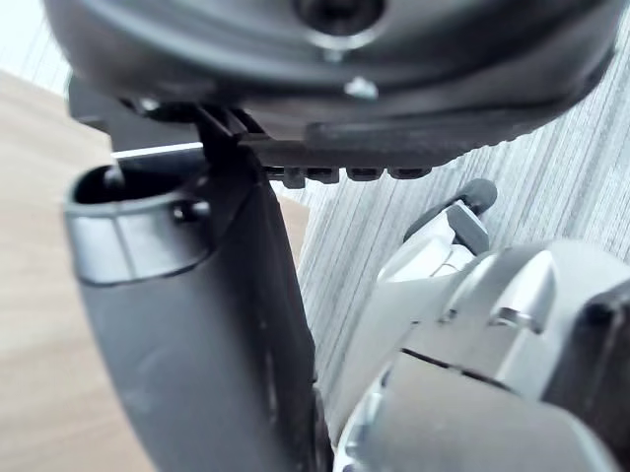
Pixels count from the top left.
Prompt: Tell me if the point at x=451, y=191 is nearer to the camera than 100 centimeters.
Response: Yes

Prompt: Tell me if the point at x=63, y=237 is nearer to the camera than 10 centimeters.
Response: No

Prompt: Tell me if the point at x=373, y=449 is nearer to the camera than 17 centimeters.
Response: Yes

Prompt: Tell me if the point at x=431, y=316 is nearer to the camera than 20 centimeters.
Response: Yes

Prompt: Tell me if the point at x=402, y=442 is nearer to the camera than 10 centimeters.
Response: Yes

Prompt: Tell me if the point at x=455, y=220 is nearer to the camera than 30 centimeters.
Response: No

